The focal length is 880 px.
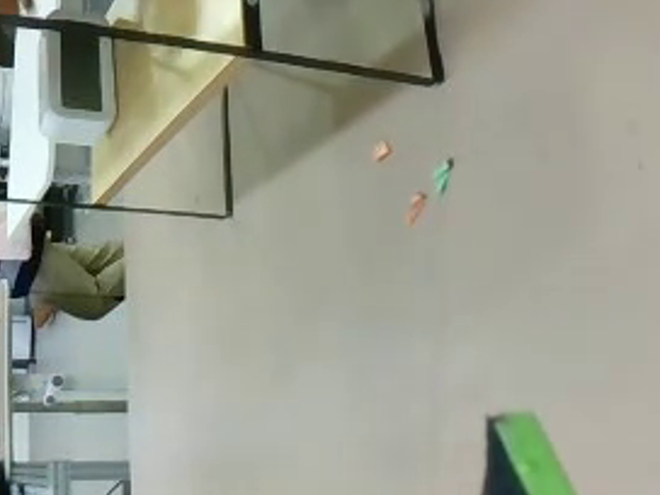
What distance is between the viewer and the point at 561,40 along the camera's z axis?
20.43 inches

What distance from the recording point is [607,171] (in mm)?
494

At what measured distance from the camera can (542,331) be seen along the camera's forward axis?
0.540 metres

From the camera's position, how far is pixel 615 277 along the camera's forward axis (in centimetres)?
49.2

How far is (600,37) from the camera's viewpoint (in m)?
0.492

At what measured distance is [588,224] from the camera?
0.509 metres

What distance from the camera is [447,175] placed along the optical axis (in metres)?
0.626

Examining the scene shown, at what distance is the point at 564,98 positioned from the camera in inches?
20.55

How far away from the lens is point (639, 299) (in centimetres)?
47.5
